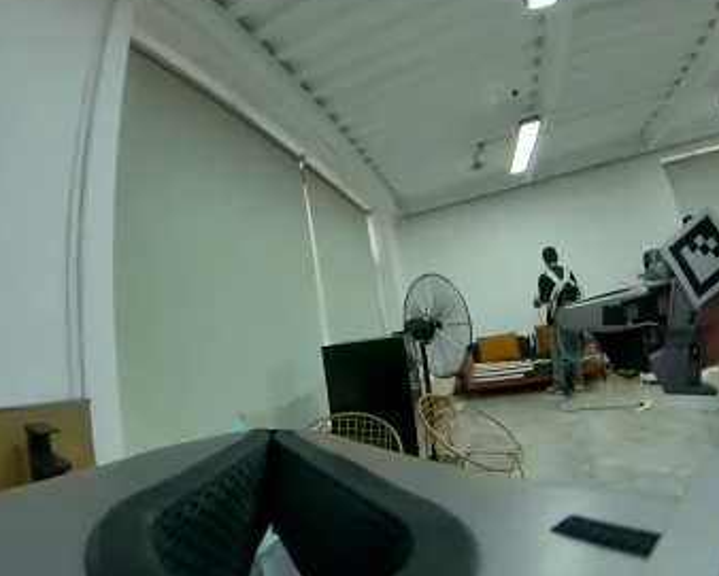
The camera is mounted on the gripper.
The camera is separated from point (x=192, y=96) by 1.42 meters.
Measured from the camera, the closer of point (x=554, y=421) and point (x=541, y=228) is point (x=554, y=421).
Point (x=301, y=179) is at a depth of 2.55 meters.
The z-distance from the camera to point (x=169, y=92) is 1.25 meters.
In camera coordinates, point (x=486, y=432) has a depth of 2.87 meters.
